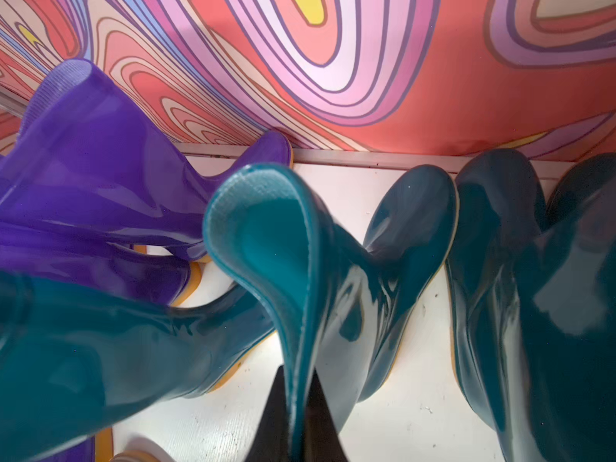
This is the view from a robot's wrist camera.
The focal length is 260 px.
In this image, the depth of the point at (14,110) is roughly 56.9 centimetres.
Out of the point at (76,278) and the point at (544,26), the one further from the camera is the point at (76,278).
The actual distance between the point at (76,278) and the point at (544,26) is close to 45.8 centimetres.
The extra depth of the point at (269,374) over the point at (598,66) is 13.5 centimetres.
The picture puts the point at (87,108) at a depth of 20.0 centimetres.
